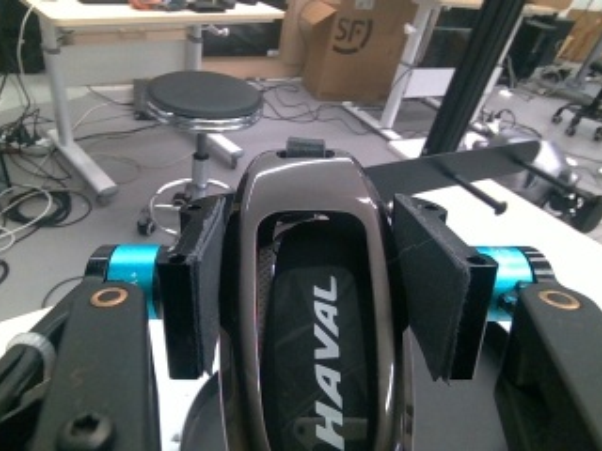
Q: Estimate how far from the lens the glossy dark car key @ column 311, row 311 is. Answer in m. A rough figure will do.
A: I'd say 0.1 m.
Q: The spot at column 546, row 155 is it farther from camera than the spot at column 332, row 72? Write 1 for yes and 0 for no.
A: 0
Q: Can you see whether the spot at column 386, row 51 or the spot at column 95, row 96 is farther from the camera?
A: I'd go with the spot at column 386, row 51.
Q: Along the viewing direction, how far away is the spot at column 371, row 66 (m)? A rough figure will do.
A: It's roughly 2.6 m from the lens.
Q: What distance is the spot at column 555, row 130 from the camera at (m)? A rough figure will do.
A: 3.0 m from the camera.
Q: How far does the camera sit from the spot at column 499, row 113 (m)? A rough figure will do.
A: Close to 3.0 m.
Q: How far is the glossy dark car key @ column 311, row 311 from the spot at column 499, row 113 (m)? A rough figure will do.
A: It's about 3.3 m.
